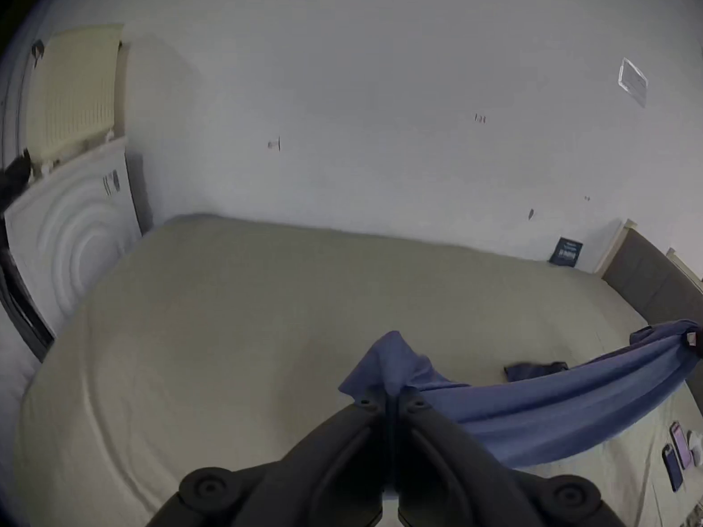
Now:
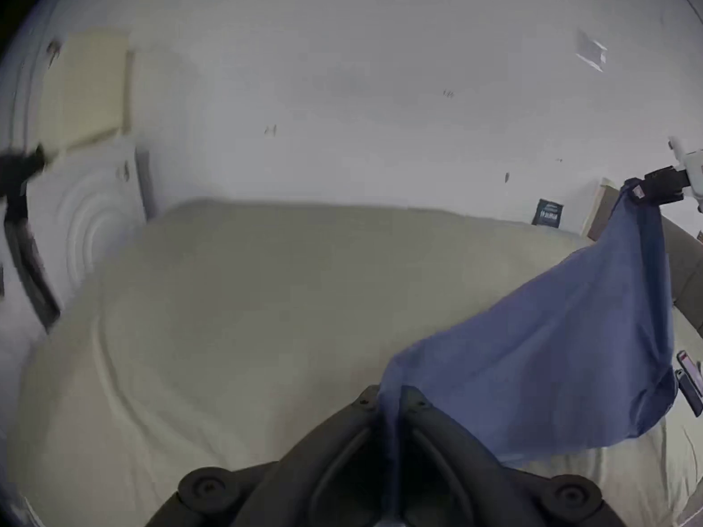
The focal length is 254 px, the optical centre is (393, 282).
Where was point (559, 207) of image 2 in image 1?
[578, 245]
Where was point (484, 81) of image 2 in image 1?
[521, 107]
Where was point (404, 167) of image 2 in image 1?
[422, 197]
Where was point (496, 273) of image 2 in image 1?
[511, 344]
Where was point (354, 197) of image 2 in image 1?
[364, 224]
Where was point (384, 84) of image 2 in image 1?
[408, 100]
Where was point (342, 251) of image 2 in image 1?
[349, 312]
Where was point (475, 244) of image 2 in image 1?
[491, 300]
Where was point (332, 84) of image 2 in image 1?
[348, 95]
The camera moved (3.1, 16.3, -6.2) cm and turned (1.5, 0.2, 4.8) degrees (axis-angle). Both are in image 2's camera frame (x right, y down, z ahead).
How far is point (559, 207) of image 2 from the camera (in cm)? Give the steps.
Same point in image 1: (578, 245)
Lens distortion: too large to triangulate
Depth by eye ≈ 110.0 cm
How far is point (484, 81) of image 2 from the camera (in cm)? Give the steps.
Same point in image 1: (521, 107)
Lens distortion: too large to triangulate
Depth by eye ≈ 73.7 cm
